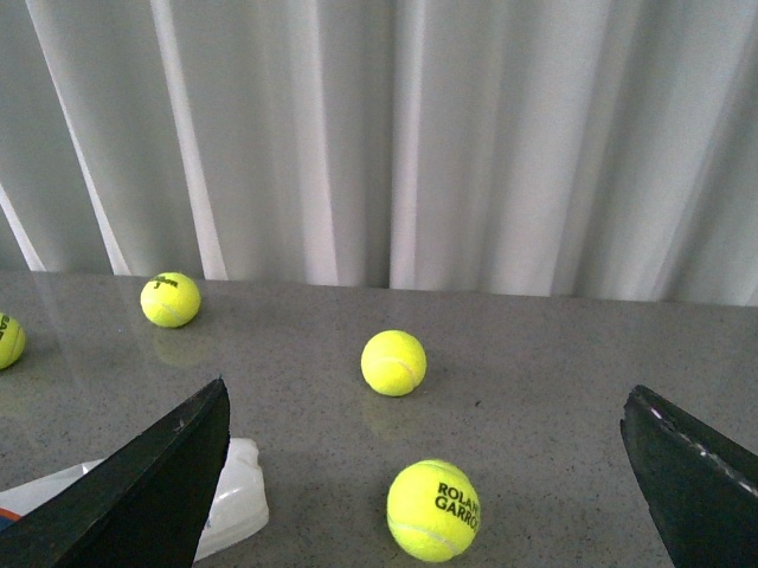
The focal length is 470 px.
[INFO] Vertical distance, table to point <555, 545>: 0.0 inches.
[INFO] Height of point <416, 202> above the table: 5.5 inches.
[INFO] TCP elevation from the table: 10.9 inches.
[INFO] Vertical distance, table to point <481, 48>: 12.7 inches.
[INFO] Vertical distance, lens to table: 13.6 inches.
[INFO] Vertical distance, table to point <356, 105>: 10.2 inches.
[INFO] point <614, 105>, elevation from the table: 10.3 inches.
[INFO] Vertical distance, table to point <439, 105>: 10.3 inches.
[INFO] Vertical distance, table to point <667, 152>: 8.3 inches.
